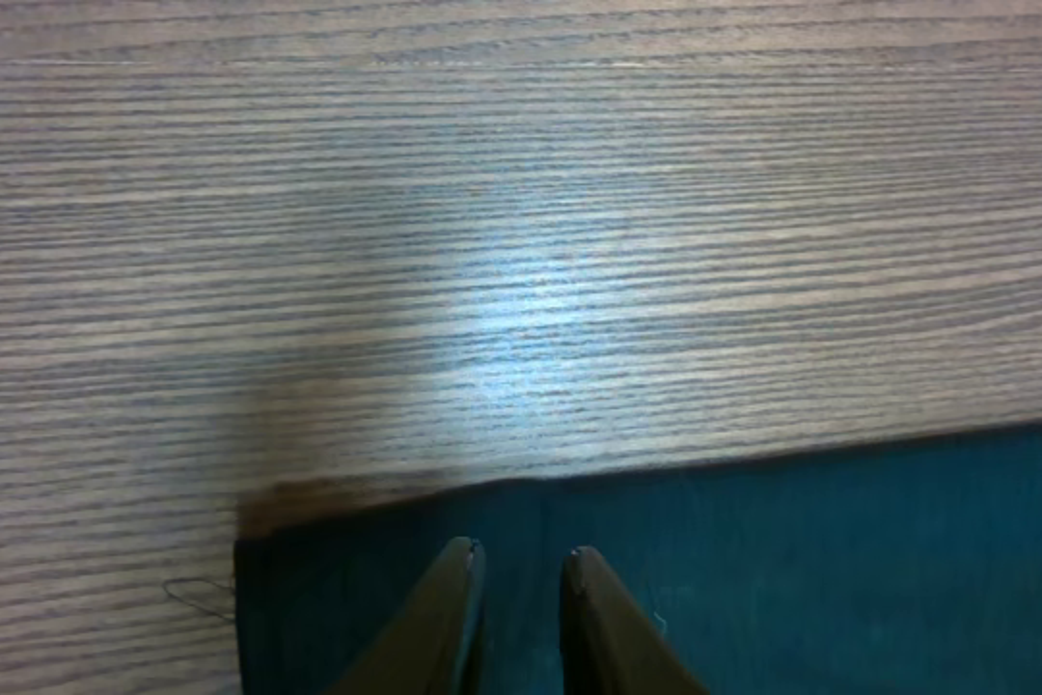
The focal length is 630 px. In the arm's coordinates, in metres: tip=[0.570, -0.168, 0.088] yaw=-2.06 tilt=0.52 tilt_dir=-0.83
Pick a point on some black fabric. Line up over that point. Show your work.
Black fabric: pixel (917, 566)
Going straight down, the gripper lands at: (466, 473)
Offset right in the image ~ 0.152 m
Offset up in the image ~ -0.035 m
Image right, in the arm's axes = (cos(yaw), sin(yaw)) = (cos(-2.06), sin(-2.06)) = (-0.470, -0.883)
Image up, in the arm's axes = (-sin(yaw), cos(yaw)) = (0.883, -0.470)
Move = offset right * image right + offset up * image up = 0.152 * (-0.470, -0.883) + (-0.035) * (0.883, -0.470) = (-0.102, -0.118) m
New position = tip + move = (0.570, -0.168) + (-0.102, -0.118) = (0.468, -0.286) m
Length of the move = sqrt((-0.102)**2 + (-0.118)**2) = 0.156 m
Lined up already (within 0.02 m)? 0.156 >= 0.02, so no
